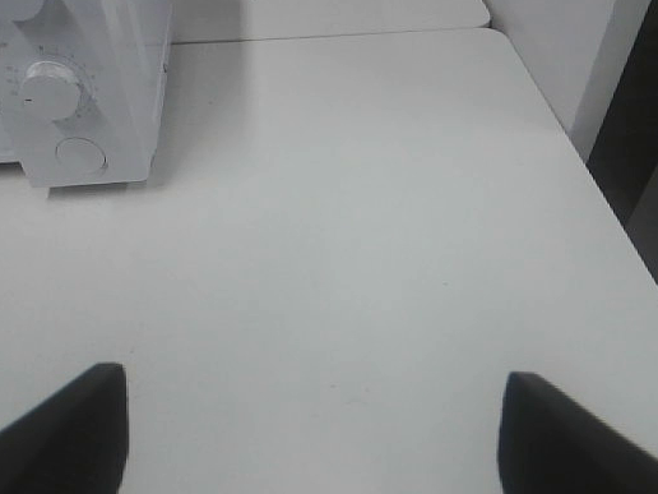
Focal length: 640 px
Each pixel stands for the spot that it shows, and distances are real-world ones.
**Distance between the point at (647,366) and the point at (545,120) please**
0.261 metres

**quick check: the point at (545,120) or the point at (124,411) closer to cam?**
The point at (124,411)

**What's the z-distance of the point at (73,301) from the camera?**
0.440 metres

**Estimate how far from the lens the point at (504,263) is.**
0.465 metres

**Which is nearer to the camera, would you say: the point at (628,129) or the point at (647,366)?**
The point at (647,366)

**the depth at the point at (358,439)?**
0.370 metres

